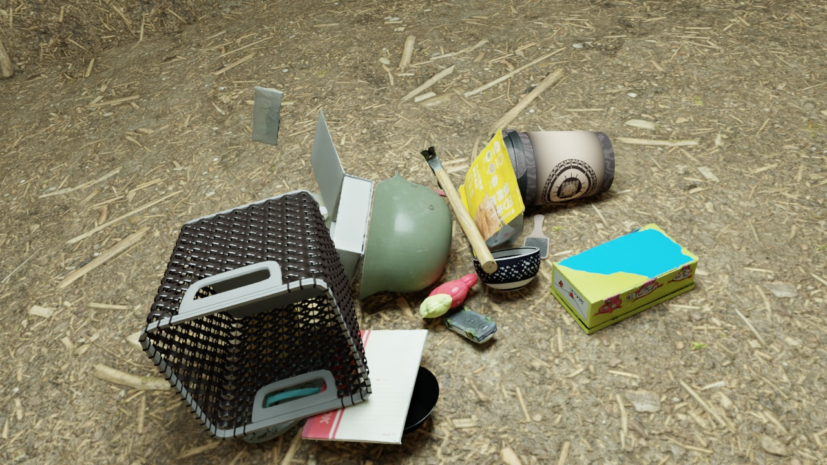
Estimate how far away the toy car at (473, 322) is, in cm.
101.5
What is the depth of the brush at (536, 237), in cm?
118.5
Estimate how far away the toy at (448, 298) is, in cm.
105.2
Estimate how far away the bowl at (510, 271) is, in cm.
107.1
